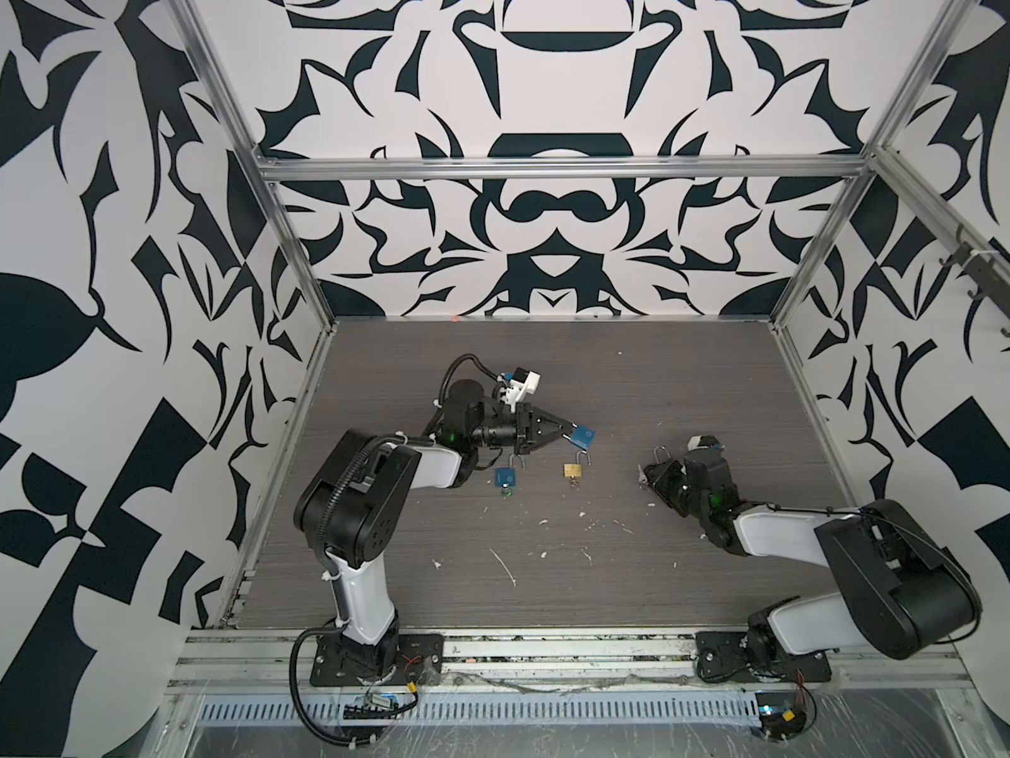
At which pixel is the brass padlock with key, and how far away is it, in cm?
(572, 473), 96.5 cm
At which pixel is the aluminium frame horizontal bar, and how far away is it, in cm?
(839, 167), 96.5 cm
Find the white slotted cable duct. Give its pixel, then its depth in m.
(485, 709), 0.716 m
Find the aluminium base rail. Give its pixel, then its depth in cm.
(470, 659), 76.6 cm
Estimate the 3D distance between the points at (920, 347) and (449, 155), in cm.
93.7
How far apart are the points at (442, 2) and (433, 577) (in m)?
0.952
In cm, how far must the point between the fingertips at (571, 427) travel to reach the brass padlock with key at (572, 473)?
16.4
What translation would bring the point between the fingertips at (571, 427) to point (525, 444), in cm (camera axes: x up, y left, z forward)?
-2.6, 8.1, -2.3
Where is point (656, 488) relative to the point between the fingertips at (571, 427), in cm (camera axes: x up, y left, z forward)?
-10.8, -15.0, 0.0
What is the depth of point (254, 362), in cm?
97.8
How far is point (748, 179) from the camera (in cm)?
99.4
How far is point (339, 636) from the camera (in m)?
0.641
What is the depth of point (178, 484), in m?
0.759
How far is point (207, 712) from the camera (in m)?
0.713
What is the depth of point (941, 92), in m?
0.802
